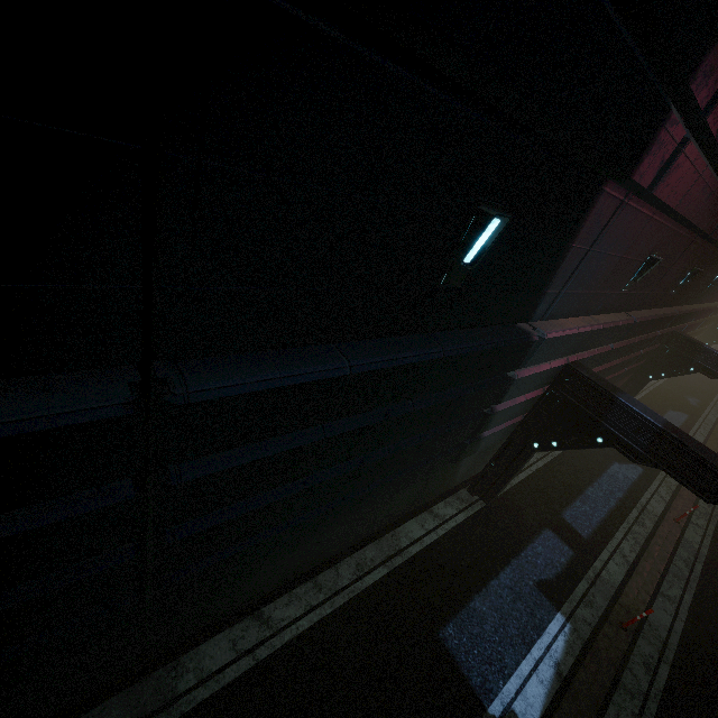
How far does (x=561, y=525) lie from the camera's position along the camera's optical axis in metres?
11.0

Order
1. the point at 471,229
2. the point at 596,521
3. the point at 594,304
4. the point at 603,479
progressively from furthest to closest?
the point at 603,479, the point at 596,521, the point at 594,304, the point at 471,229

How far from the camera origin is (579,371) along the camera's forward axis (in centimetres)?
816

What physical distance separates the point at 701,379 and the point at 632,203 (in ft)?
112

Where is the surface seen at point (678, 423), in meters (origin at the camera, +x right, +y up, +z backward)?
(18.21, -3.68, -20.48)

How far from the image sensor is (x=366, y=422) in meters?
4.43

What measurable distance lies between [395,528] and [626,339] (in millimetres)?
8895

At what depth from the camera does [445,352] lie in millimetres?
4527

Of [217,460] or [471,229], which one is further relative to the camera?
[471,229]

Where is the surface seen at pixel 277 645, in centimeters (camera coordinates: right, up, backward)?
(-145, -511, -639)

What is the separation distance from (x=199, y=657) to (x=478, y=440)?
21.5 ft

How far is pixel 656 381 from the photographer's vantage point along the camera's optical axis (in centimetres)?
2523

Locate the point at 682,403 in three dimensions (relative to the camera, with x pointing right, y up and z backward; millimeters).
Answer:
(21130, -2893, -23438)

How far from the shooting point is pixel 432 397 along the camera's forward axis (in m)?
5.27

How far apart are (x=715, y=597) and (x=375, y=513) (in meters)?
11.4

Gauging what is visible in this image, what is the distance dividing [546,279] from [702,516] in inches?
604

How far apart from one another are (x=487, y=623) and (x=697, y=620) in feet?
22.4

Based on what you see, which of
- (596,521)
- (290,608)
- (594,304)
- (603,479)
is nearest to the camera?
(290,608)

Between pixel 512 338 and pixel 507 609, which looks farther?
pixel 507 609

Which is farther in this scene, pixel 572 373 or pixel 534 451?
pixel 534 451

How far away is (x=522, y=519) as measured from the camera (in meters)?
10.7

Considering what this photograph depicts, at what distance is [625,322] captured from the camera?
31.1ft

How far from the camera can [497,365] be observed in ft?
19.0
